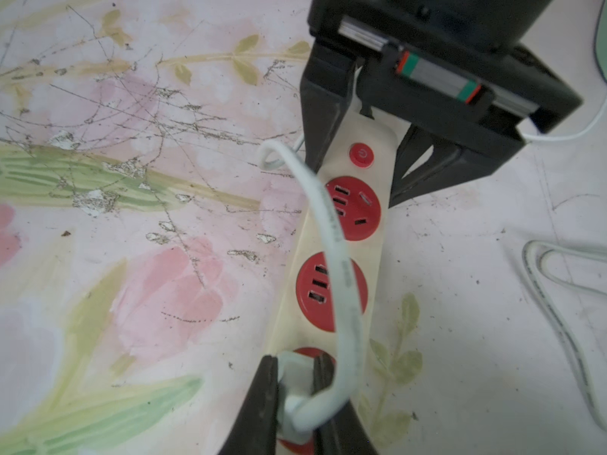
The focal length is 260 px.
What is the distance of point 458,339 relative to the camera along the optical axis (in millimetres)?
174

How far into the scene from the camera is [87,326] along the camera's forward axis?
0.482 ft

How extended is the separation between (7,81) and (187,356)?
0.762 ft

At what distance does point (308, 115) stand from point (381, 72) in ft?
0.115

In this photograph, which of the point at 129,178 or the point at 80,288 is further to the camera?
the point at 129,178

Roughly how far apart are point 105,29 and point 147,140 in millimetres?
107

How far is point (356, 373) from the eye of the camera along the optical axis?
6.4 centimetres

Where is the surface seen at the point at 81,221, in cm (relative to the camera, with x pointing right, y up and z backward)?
(-14.6, 0.4, -16.1)

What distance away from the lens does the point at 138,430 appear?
138 millimetres

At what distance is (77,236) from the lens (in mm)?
159

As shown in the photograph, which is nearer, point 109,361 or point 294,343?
point 294,343

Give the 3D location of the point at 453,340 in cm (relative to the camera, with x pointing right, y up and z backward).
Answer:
(9.9, -6.9, -17.3)

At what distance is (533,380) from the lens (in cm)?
17.4

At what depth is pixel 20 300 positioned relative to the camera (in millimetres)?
145

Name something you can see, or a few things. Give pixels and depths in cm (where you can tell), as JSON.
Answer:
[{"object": "power strip", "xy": [316, 310], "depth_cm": 11.0}, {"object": "white plug", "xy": [296, 397], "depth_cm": 7.2}, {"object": "white cord", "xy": [344, 275]}, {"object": "floral mat", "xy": [89, 295], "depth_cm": 15.1}]

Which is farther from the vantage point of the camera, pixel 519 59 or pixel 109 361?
pixel 109 361

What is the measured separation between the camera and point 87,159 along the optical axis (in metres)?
0.172

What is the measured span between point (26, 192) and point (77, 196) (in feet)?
0.106
